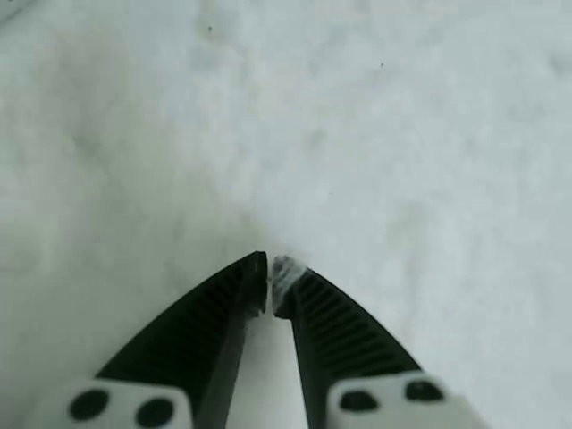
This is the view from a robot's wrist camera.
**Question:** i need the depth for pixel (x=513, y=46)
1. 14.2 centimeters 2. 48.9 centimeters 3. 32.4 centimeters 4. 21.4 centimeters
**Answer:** 1. 14.2 centimeters

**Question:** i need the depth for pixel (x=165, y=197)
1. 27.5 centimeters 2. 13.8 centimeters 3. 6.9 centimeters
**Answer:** 2. 13.8 centimeters

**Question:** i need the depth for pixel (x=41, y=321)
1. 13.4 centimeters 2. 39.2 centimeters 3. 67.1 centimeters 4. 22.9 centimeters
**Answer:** 1. 13.4 centimeters

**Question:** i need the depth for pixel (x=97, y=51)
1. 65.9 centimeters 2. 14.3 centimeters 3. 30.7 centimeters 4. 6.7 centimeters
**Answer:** 2. 14.3 centimeters

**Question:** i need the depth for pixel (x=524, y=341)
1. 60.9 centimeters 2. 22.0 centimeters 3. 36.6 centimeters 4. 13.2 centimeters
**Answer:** 4. 13.2 centimeters

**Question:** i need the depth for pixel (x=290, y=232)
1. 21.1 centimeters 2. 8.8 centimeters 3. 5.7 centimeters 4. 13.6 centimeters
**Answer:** 4. 13.6 centimeters

